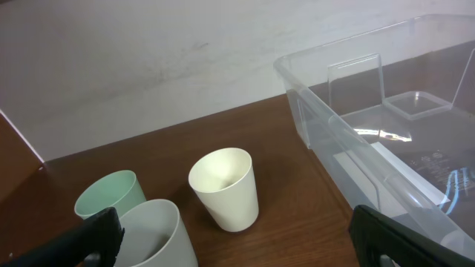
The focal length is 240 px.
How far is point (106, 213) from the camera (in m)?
0.086
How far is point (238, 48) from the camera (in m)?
0.566
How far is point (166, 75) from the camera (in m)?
0.581
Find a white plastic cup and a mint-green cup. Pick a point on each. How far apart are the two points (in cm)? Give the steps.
White plastic cup: at (221, 182), depth ~ 32.8 cm
Mint-green cup: at (114, 192), depth ~ 33.8 cm
Difference in the image plane ~ 15.3 cm
Depth difference = 33.8 - 32.8 = 1.0 cm
Distance = sqrt(difference in the image plane**2 + depth difference**2) = sqrt(15.3**2 + 1.0**2) = 15.3 cm
